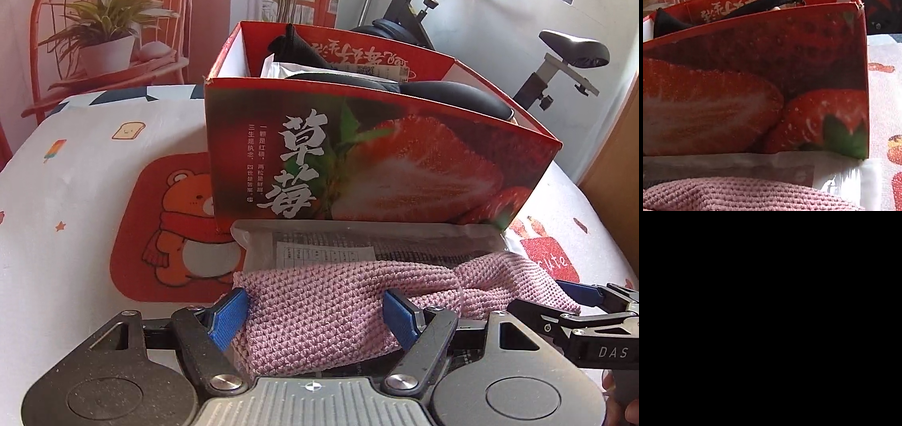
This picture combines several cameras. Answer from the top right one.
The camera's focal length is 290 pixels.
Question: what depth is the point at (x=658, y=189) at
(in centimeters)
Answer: 17.2cm

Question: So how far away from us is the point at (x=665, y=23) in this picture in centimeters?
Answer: 36.5cm

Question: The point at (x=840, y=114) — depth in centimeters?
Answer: 20.8cm

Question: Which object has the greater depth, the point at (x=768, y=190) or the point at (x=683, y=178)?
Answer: the point at (x=683, y=178)

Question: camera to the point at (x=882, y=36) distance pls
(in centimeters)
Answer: 50.5cm

